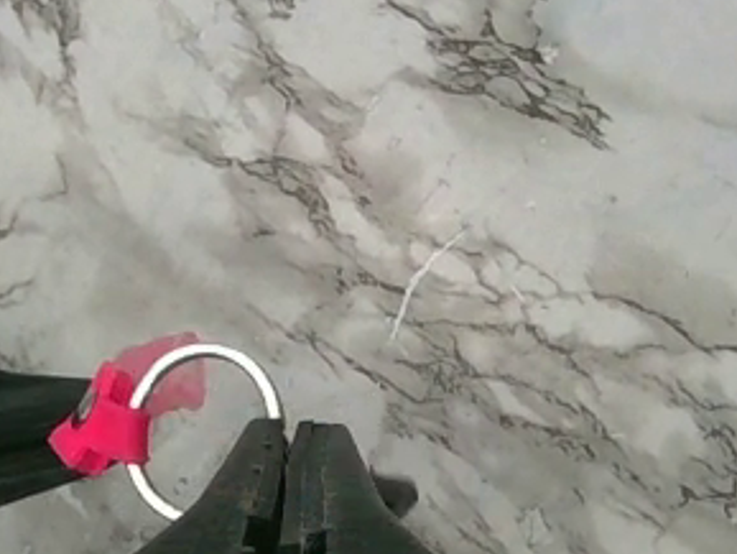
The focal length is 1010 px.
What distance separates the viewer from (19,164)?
0.378m

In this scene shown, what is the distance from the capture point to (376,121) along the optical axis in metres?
0.336

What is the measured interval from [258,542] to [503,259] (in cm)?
22.2

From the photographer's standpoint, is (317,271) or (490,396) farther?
(317,271)

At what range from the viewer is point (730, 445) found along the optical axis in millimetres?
277

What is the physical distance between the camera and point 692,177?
299 mm

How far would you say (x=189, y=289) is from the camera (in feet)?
1.119

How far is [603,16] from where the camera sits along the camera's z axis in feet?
1.054

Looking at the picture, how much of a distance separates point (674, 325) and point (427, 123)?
0.102 meters

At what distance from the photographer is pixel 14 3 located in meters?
0.399

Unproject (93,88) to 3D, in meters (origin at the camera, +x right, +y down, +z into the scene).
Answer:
(-0.103, -0.070, 0.376)

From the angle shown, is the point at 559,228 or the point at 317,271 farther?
the point at 317,271

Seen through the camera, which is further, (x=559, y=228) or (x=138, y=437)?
(x=559, y=228)

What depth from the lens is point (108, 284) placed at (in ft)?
1.155

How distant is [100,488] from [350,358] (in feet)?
0.317

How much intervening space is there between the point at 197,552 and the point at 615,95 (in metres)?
0.252

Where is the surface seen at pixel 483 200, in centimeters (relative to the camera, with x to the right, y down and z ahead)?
(3.6, -2.4, 31.7)

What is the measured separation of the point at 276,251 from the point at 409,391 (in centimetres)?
6.7

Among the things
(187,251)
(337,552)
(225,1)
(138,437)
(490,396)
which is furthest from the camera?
(225,1)

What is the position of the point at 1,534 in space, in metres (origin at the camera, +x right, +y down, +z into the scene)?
(-0.127, 0.089, 0.340)

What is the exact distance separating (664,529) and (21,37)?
29.7 cm

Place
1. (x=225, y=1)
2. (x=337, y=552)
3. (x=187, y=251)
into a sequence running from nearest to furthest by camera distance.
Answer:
(x=337, y=552) → (x=187, y=251) → (x=225, y=1)

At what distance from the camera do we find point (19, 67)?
0.390 meters
